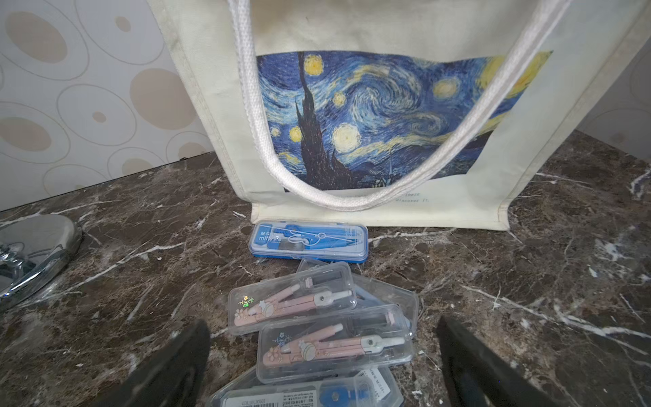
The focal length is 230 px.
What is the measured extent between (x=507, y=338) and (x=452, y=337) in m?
0.21

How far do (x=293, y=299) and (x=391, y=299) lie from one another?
0.10 metres

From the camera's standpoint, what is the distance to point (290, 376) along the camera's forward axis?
0.19 meters

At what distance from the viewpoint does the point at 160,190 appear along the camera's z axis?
0.41m

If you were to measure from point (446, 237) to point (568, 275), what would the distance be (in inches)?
5.06

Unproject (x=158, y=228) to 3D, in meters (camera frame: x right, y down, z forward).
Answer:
(-0.255, 0.037, 0.353)

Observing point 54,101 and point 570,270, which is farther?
point 54,101

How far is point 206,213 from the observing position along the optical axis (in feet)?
1.20

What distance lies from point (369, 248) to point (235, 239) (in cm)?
18.9

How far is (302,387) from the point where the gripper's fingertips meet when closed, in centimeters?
12.7

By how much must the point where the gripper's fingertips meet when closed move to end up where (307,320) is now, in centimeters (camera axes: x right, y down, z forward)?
(-1.5, 5.6, 12.6)

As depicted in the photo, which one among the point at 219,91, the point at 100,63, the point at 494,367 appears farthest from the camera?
the point at 100,63

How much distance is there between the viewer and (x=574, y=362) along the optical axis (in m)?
0.21

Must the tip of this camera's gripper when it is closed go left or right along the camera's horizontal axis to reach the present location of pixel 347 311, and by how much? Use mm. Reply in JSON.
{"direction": "right", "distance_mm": 23}

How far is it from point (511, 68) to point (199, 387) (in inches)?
8.26

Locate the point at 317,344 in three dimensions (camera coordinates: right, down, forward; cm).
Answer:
(-0.5, 11.9, 20.5)

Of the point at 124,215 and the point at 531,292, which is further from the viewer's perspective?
the point at 124,215

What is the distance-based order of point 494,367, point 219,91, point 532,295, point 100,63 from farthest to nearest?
point 100,63, point 532,295, point 219,91, point 494,367

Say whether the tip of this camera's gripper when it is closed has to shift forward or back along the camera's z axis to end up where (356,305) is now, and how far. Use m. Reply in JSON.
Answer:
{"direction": "forward", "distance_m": 0.133}

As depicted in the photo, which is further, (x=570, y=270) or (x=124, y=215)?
(x=124, y=215)

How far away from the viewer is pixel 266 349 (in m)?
0.21

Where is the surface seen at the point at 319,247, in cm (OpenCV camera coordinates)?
(-0.4, 5.3, 29.3)

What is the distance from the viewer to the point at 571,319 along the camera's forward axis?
232 millimetres

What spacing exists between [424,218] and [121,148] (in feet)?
1.86

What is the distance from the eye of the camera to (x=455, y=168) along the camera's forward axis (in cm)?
27.4

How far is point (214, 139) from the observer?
0.771 ft

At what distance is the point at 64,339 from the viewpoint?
258mm
